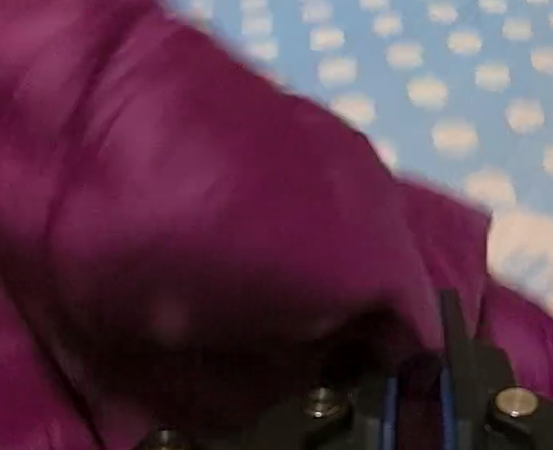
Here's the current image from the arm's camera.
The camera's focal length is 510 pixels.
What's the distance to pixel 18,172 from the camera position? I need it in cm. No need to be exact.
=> ~12 centimeters.
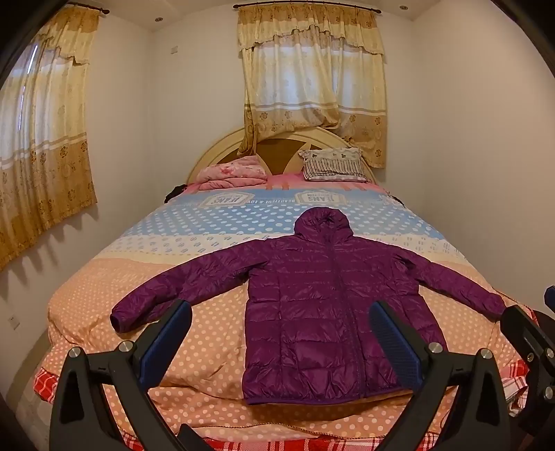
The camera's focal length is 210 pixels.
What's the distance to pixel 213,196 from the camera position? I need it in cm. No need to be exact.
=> ~136 centimeters.
